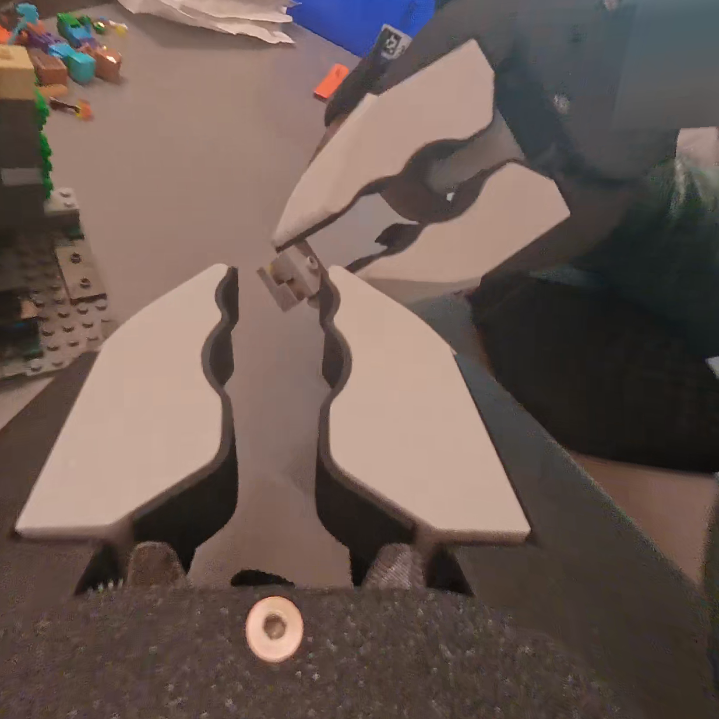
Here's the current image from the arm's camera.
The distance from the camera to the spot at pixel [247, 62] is 400 millimeters.
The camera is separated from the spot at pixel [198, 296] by 104 millimeters.
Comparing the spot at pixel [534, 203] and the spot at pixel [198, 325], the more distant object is the spot at pixel [534, 203].
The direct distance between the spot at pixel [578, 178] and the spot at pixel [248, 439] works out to 160 millimeters.
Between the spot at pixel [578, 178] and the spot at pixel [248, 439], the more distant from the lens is the spot at pixel [248, 439].
